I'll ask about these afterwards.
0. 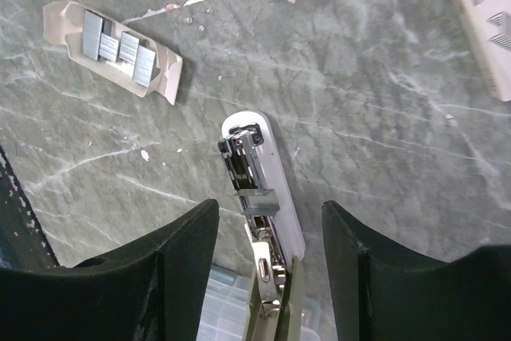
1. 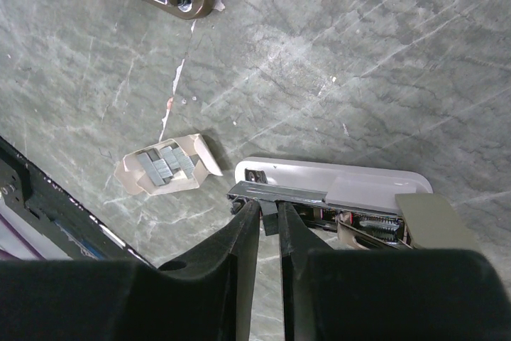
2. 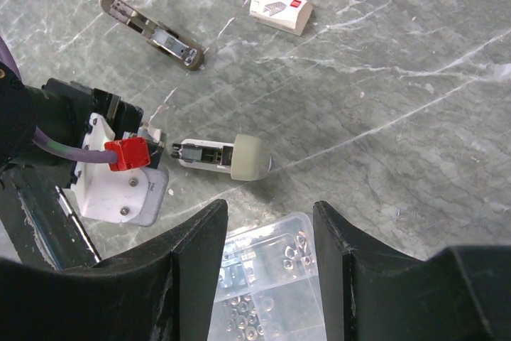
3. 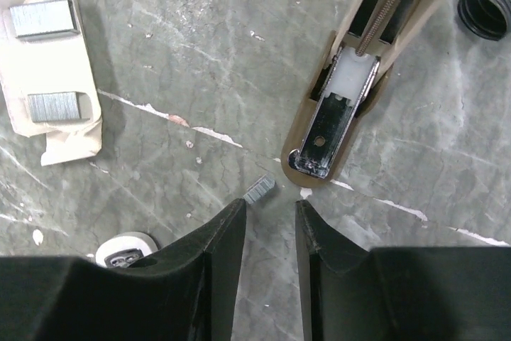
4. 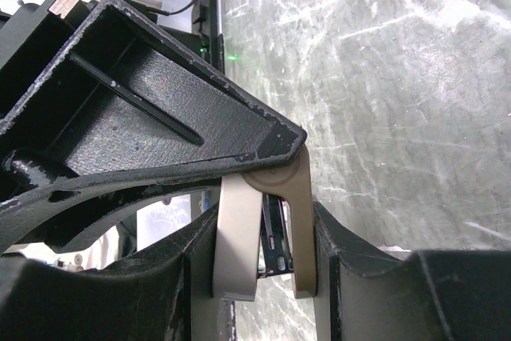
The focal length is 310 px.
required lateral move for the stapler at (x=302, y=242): right
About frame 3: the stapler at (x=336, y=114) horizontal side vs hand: right
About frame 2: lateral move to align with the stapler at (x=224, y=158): 0.05 meters left
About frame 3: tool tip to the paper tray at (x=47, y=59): 0.12 meters
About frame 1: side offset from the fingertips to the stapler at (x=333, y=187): 0.03 meters right
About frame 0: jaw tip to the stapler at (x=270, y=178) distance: 0.04 meters
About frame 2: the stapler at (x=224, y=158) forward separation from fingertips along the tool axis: 0.11 meters
